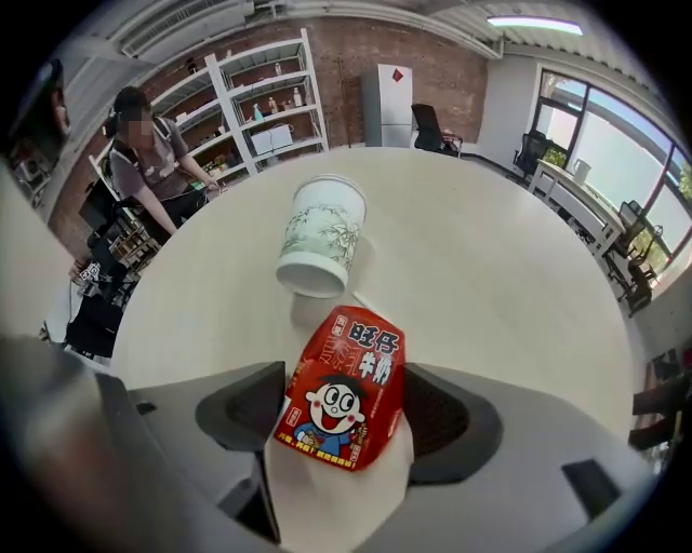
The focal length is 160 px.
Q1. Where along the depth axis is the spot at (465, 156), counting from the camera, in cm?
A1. Roughly 288.1 centimeters from the viewpoint.

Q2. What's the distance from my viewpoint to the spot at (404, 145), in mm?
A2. 2124 millimeters from the camera.

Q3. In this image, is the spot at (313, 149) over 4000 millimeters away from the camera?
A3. no

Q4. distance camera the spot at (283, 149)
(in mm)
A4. Close to 1736 millimeters.

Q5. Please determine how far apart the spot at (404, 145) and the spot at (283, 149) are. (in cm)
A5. Best guess: 196.5 centimeters.

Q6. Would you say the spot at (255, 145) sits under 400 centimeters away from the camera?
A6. yes

